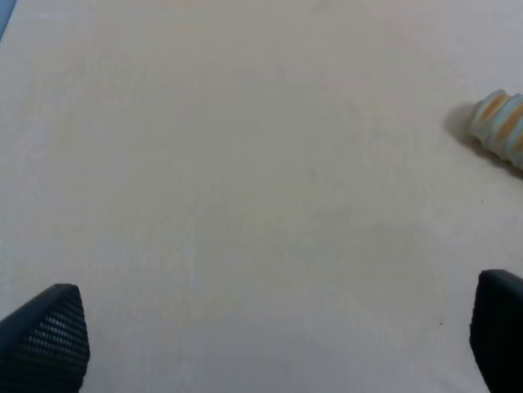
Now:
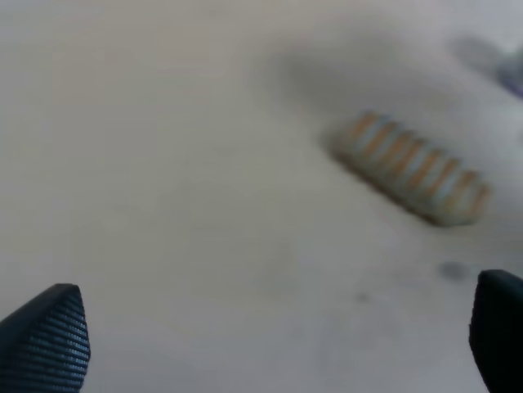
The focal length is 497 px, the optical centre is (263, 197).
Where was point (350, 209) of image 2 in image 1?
[483, 193]
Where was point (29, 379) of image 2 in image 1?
on the gripper
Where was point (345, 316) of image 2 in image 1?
hidden
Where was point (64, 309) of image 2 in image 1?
on the gripper
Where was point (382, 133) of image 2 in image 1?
[517, 112]
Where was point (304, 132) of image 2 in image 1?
[429, 118]
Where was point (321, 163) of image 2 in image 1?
[448, 148]
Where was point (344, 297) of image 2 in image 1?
hidden
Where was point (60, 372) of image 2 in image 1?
on the gripper
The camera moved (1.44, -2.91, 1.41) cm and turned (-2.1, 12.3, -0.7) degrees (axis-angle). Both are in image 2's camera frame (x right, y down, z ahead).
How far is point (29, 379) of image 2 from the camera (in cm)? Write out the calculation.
In image 1: it moves with the camera, so can't triangulate
Depth: about 9.9 cm
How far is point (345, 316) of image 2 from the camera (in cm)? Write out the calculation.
In image 1: hidden, so can't triangulate
Depth: about 40.1 cm
